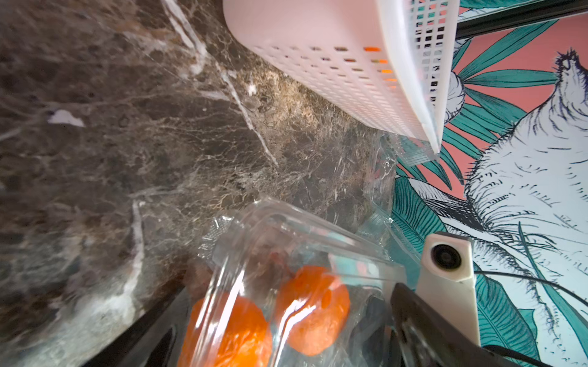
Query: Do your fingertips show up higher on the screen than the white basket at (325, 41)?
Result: no
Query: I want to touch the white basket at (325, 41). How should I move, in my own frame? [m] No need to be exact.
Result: right by 0.02m, up by 0.10m and forward by 0.04m
